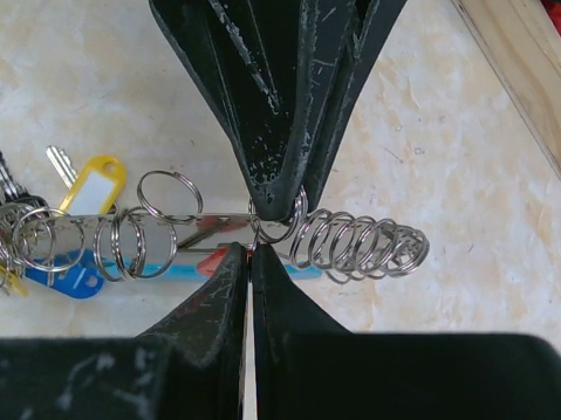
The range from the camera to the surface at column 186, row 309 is 92 millimetres.
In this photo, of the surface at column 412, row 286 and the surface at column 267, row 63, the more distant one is the surface at column 412, row 286.
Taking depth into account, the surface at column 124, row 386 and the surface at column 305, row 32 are 88 millimetres apart.
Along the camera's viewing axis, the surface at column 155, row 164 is 256 millimetres out.
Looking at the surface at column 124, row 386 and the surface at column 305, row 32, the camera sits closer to the surface at column 124, row 386.
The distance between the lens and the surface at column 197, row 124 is 268 millimetres.
